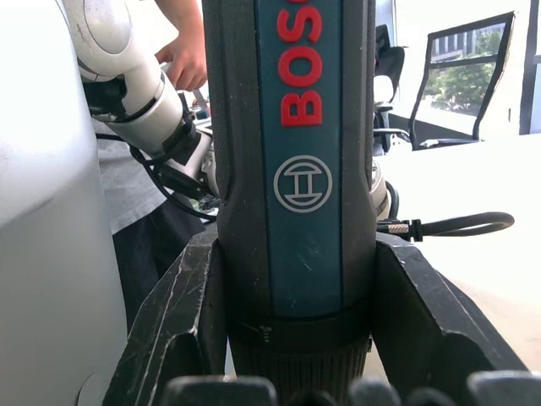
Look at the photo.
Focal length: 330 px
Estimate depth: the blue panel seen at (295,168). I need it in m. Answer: 0.065 metres
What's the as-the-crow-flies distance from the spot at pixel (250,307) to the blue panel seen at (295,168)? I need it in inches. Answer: 1.3 inches
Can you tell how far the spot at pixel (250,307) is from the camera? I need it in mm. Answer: 75 millimetres
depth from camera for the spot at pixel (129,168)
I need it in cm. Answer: 57.4 centimetres
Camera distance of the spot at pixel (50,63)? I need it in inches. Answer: 5.8 inches
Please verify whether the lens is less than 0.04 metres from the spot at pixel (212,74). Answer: no
